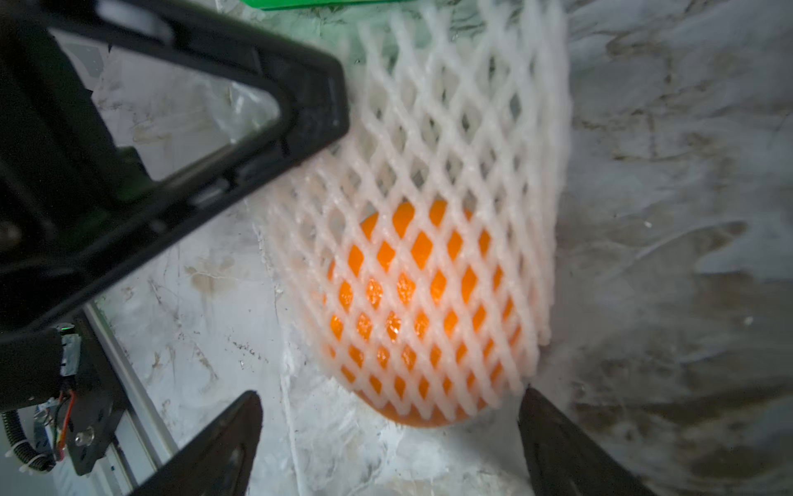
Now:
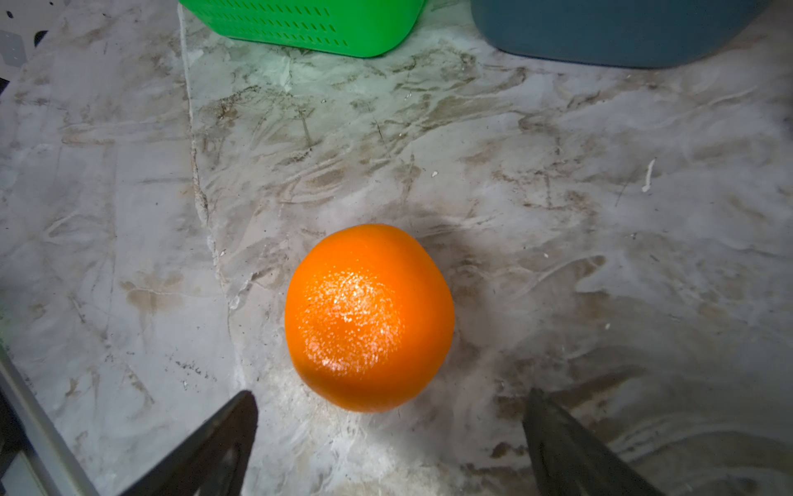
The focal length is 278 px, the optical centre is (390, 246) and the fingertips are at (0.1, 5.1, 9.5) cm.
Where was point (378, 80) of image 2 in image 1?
[418, 26]
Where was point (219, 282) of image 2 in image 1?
[266, 266]
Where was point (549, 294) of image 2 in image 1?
[653, 276]
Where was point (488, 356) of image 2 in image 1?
[563, 353]
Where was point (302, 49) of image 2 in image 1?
[332, 5]
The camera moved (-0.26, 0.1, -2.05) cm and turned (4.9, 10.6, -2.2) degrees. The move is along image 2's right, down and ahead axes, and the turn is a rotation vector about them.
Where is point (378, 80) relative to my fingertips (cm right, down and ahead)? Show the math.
Match in image 1: (418, 26)
Lens distortion: small
Corrected for the turn = (418, 26) rotated by (-4.9, -10.6, 2.2) degrees = (374, 63)
Parallax in y = 63 - 80 = -17 px
Pixels from centre = 63 - 246 = -183 px
Depth = (focal length * move down - pixels from centre * move ahead) / parallax = (278 * 0.1 - (-183) * (-2.05)) / (-17) = (27.8 - 375.15) / (-17) = -347.35 / (-17) = 20.4 cm
Right of the camera: about -0.9 cm
Down from the camera: about -11.3 cm
From the fingertips = (right, down, depth) - fingertips = (-0.9, -11.3, 20.4) - (0.1, 5.1, 9.5) = (-1.0, -16.4, 10.9) cm
Between the fingers? no
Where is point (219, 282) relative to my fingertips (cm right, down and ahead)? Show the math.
Match in image 1: (266, 266)
Lens distortion: small
Corrected for the turn = (266, 266) rotated by (-4.9, -10.6, 2.2) degrees = (195, 287)
Parallax in x = 195 - 219 = -24 px
Pixels from centre = 195 - 390 = -195 px
Depth = (focal length * move right - pixels from centre * move ahead) / parallax = (278 * (-0.26) - (-195) * (-2.05)) / (-24) = (-72.28 - 399.75) / (-24) = -472.03 / (-24) = 19.7 cm
Right of the camera: about -12.1 cm
Down from the camera: about 2.4 cm
From the fingertips = (right, down, depth) - fingertips = (-12.1, 2.4, 19.7) - (0.1, 5.1, 9.5) = (-12.2, -2.7, 10.2) cm
Between the fingers? no
